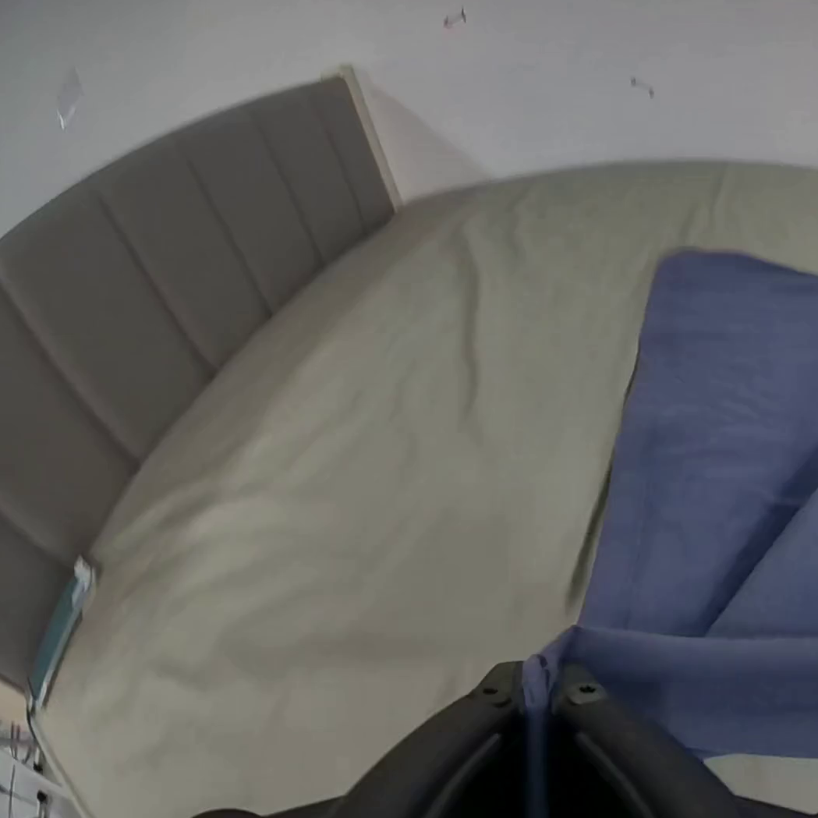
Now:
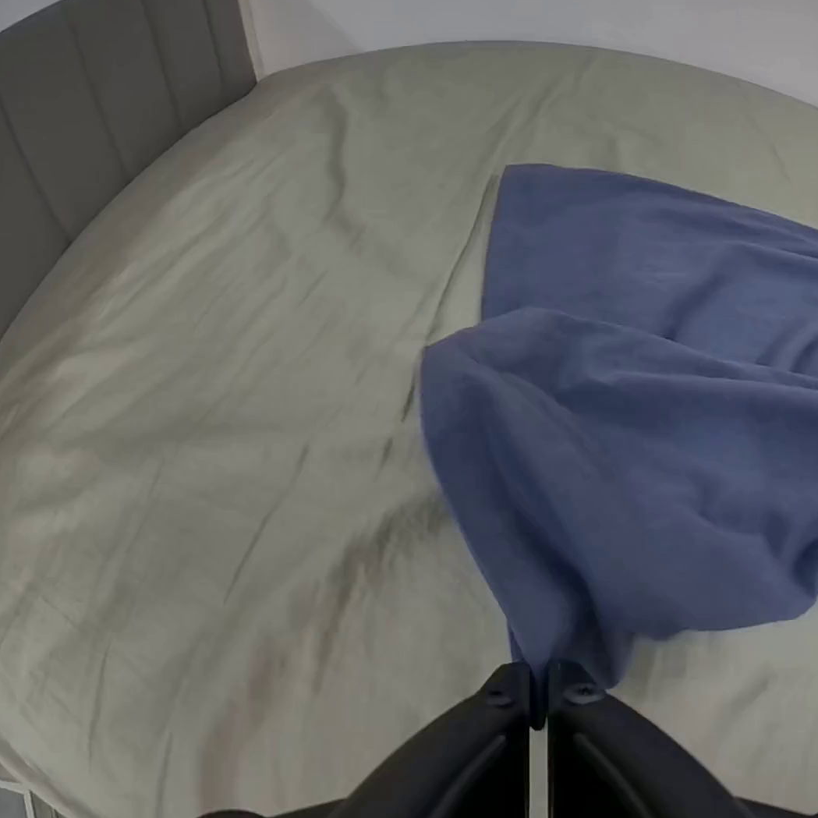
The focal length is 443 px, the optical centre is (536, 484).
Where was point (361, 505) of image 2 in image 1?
hidden
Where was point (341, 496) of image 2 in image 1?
hidden
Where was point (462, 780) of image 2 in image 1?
on the gripper
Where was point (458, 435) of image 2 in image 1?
hidden
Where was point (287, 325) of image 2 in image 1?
[421, 560]
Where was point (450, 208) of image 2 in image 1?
[591, 413]
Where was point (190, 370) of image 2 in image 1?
[324, 589]
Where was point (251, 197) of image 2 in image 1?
[385, 371]
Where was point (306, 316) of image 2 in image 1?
[440, 552]
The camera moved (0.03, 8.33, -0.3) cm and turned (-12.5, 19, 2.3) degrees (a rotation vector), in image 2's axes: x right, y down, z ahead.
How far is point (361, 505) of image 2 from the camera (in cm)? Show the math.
Same point in image 1: hidden, so can't triangulate
Estimated depth ≈ 16.6 cm
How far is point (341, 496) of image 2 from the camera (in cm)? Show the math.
Same point in image 1: hidden, so can't triangulate
Estimated depth ≈ 16.7 cm
